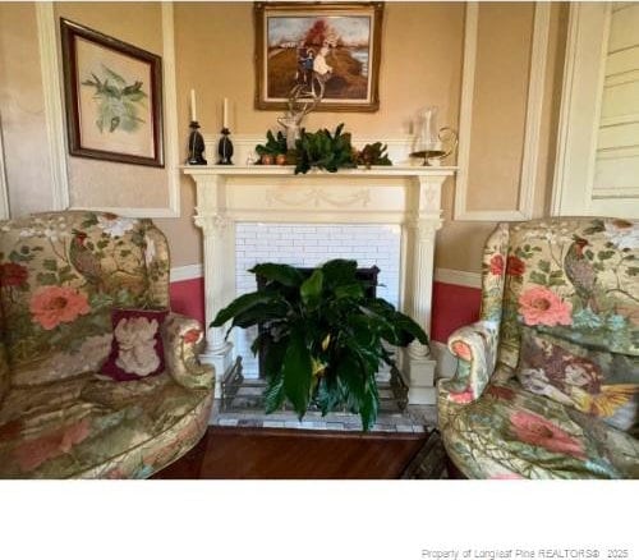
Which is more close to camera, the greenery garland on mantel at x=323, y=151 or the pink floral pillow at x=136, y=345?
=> the pink floral pillow
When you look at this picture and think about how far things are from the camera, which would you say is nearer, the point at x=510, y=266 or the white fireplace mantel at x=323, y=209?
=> the point at x=510, y=266
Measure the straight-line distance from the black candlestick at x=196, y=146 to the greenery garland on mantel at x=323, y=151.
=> about 0.73 metres
